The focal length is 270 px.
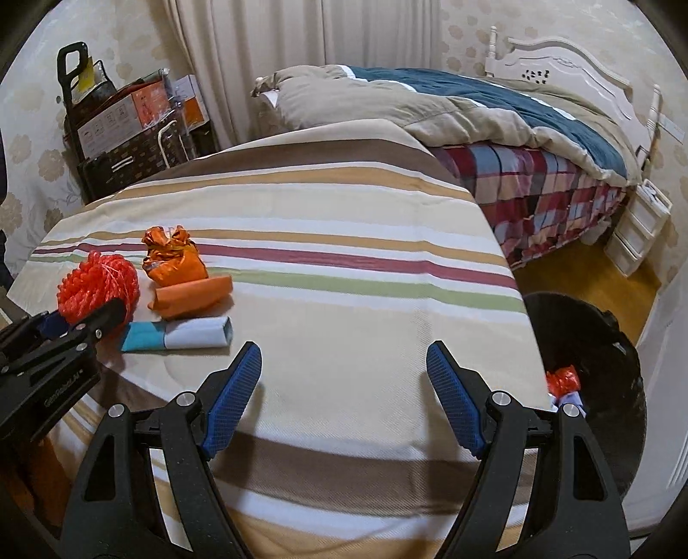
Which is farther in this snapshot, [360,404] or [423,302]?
[423,302]

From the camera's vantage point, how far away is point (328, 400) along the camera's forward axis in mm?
115

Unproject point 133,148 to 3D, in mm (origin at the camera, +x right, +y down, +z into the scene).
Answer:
(-817, -497, 688)

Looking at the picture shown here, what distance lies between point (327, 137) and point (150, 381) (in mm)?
272

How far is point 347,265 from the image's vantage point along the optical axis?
0.173m

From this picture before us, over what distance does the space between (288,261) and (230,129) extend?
183.6 cm

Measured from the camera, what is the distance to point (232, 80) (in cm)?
127.3

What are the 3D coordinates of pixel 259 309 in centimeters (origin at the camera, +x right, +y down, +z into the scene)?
(-5.1, 1.9, 15.3)

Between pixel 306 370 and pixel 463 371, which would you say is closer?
pixel 463 371

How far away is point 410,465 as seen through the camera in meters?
0.091

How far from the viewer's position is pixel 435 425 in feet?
0.334

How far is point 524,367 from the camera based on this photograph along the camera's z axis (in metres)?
0.117

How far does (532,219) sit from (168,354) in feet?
2.432

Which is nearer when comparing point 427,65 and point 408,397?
point 408,397

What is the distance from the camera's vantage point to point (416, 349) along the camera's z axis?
5.16 inches

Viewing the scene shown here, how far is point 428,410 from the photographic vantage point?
4.25 inches

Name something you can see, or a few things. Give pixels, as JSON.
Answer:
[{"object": "red crinkled scrap", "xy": [564, 379]}]

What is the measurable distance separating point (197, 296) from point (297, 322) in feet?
0.204
